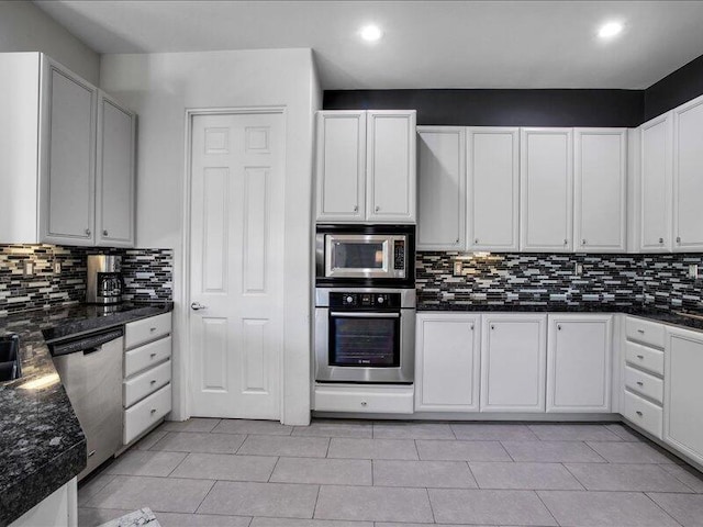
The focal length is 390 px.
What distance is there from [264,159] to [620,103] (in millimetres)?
3163

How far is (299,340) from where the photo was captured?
9.61 feet

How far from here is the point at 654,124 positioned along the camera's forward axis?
303 centimetres

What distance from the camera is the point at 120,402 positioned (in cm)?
233

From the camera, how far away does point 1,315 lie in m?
2.22

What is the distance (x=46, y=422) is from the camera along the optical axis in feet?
2.60

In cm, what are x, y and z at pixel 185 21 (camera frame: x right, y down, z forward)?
(-110, -160, 258)

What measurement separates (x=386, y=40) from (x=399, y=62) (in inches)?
12.8

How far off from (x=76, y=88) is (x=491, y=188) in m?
2.97

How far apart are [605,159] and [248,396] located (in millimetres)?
3448

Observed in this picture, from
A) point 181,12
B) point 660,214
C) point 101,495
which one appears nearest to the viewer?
point 101,495

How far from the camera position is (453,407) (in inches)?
118

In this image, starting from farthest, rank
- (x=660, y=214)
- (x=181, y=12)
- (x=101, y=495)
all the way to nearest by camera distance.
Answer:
(x=660, y=214) > (x=181, y=12) > (x=101, y=495)

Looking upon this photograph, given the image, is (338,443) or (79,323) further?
(338,443)

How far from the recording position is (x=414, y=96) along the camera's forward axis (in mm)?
3514

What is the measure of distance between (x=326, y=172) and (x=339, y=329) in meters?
1.20

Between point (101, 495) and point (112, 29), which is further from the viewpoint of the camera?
point (112, 29)

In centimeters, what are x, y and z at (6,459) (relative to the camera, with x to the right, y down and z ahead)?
(-56, 32, 63)

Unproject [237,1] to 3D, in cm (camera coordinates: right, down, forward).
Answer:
(-69, -159, 236)

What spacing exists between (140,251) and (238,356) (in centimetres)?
112

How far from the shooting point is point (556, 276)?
138 inches

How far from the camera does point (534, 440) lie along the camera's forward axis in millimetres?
2740

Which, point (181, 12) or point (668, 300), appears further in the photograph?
point (668, 300)
